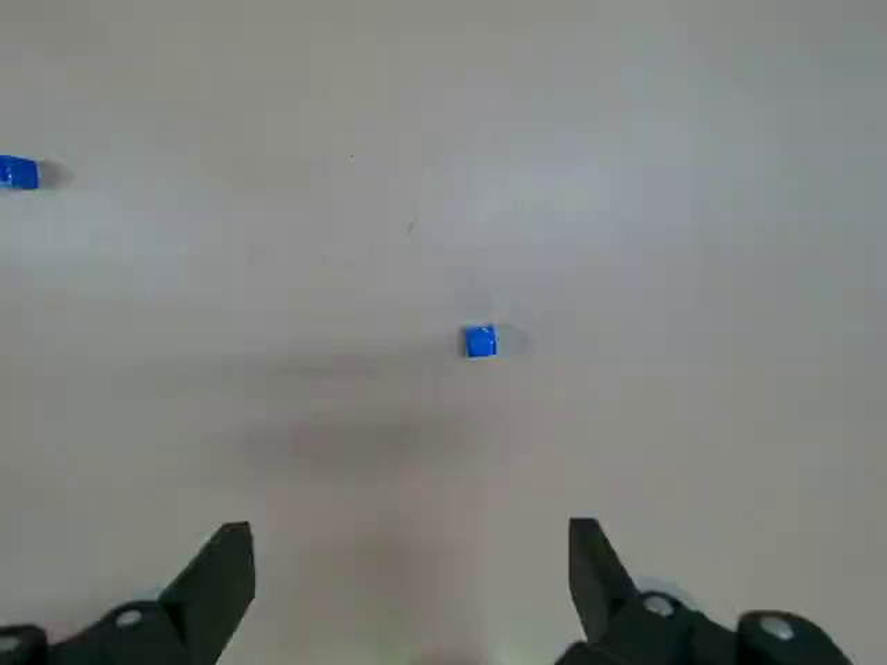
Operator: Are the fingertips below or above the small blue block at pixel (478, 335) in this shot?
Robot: The fingertips appear below the small blue block at pixel (478, 335) in the shot.
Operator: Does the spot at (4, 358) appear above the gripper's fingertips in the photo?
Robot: Yes.
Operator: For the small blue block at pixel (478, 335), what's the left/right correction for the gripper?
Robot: The side offset from the fingertips to the small blue block at pixel (478, 335) works out to 1.7 inches to the right.
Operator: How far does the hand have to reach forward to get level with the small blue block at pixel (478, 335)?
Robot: Only counting the approach direction, the small blue block at pixel (478, 335) is forward of the fingertip plane by 16.8 inches.
